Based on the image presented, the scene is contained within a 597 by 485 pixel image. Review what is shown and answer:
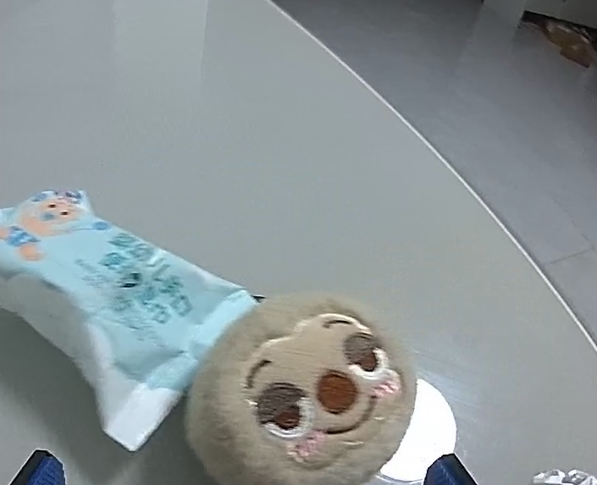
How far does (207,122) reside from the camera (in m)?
0.292

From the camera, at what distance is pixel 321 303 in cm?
16.6

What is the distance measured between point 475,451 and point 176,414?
0.387 ft

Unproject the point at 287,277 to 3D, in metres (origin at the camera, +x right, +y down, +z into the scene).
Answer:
(-0.005, 0.015, 0.225)

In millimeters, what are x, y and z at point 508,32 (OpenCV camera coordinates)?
(1347, -1368, 2947)

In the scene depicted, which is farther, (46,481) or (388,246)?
(388,246)

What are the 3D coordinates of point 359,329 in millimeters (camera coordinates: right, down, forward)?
(20, 27, 163)

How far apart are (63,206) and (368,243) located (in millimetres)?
141

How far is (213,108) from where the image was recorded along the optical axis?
302mm

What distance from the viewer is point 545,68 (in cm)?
265.2

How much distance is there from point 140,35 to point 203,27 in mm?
51

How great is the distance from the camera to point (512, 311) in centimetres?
24.3

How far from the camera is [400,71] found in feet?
6.824

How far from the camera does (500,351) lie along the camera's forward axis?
224 millimetres

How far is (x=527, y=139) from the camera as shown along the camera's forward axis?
6.414 feet

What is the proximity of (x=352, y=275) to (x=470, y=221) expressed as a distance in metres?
0.091

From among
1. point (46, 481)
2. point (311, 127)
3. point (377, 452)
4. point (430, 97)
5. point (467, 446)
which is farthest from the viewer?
point (430, 97)

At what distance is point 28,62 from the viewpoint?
309 millimetres

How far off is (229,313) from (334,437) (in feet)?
0.205

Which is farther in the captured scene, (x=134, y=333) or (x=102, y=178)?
(x=102, y=178)

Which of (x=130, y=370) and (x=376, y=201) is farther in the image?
(x=376, y=201)

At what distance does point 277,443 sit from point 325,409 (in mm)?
17

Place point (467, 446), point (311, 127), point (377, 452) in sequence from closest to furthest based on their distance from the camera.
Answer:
point (377, 452) < point (467, 446) < point (311, 127)
